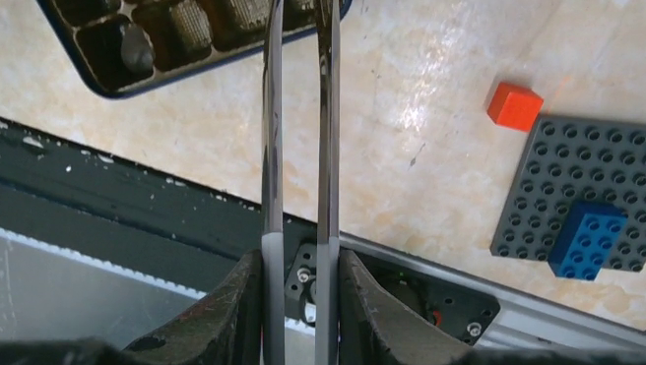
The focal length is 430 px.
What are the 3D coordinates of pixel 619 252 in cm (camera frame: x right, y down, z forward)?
(25.1, 5.9, 36.0)

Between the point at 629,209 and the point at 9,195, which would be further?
the point at 9,195

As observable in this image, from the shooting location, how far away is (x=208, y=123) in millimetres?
348

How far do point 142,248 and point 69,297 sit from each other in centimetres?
12.2

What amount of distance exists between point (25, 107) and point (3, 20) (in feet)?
0.23

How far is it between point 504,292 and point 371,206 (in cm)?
15.8

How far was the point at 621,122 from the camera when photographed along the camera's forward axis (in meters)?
0.32

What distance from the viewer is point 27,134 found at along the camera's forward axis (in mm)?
365

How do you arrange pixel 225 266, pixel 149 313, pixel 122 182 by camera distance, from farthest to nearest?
pixel 149 313 → pixel 225 266 → pixel 122 182

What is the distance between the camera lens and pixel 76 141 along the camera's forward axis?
1.198 ft

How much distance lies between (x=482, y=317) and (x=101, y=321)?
0.40 metres

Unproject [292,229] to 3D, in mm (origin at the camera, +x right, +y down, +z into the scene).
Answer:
(-28, 43, 387)

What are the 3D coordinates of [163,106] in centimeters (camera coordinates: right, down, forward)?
(-12.9, -6.1, 34.4)

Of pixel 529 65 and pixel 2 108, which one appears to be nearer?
pixel 529 65

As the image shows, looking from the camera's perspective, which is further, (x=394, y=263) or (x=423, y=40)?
(x=394, y=263)

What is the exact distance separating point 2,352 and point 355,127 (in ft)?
1.04

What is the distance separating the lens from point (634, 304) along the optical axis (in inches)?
15.66

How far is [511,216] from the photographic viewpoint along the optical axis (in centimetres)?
35.3

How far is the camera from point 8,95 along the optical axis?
35.1 centimetres

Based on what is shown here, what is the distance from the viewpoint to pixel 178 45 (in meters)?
0.30

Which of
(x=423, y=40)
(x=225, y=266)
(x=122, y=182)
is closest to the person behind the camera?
(x=423, y=40)

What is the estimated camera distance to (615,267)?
14.47 inches

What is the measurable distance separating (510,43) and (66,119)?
35.6 cm
